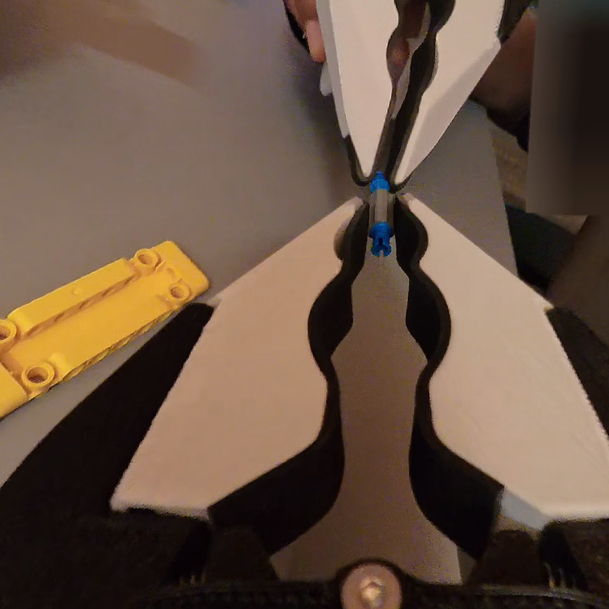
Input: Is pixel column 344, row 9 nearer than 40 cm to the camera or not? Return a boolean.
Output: true
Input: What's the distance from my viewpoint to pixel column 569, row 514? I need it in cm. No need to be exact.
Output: Estimated at 6 cm.
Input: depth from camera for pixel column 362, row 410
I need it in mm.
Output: Somewhere near 205 mm.
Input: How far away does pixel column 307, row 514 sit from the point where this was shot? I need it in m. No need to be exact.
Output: 0.08 m or so.
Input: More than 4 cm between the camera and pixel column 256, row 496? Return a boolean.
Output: true
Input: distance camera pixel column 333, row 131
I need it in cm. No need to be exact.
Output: Its depth is about 29 cm.
